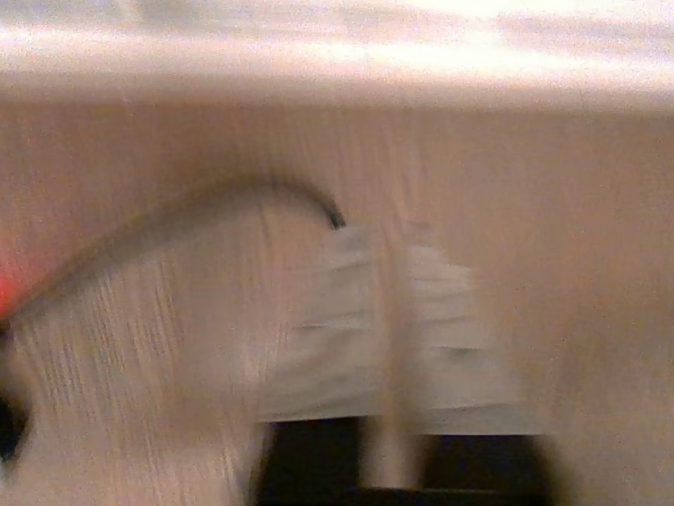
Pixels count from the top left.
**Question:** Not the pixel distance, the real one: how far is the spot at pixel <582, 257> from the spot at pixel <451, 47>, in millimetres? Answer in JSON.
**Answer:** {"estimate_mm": 236}

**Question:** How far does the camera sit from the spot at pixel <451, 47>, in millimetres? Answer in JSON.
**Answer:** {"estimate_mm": 291}

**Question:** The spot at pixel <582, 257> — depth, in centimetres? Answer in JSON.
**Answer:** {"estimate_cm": 43.8}

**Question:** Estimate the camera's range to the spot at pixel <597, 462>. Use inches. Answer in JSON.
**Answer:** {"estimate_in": 20.3}

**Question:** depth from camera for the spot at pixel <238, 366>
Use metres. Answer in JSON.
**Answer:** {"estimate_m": 0.377}

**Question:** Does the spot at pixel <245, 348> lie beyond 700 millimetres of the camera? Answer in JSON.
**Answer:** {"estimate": false}

